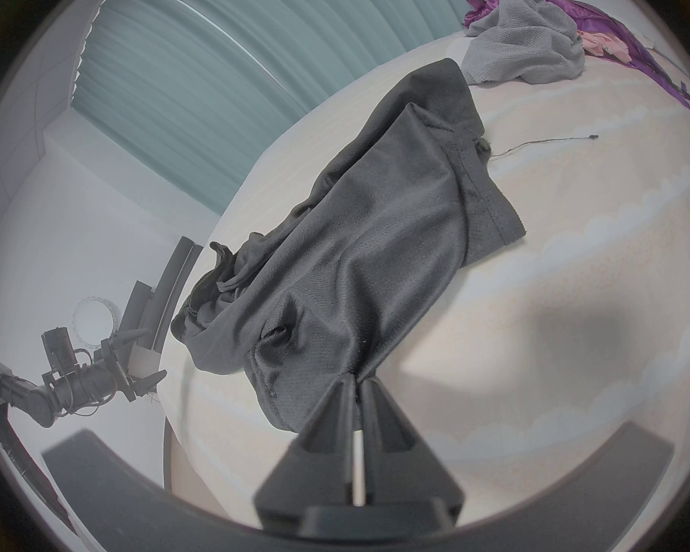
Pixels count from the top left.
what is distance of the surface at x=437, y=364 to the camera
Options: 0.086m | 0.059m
0.086m
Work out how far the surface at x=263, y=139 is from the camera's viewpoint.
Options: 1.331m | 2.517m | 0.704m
1.331m
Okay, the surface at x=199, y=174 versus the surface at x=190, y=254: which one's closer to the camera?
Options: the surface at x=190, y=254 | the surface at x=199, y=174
the surface at x=199, y=174
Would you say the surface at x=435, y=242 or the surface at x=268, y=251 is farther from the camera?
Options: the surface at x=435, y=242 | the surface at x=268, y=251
the surface at x=268, y=251
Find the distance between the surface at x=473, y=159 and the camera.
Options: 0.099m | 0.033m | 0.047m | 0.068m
0.099m
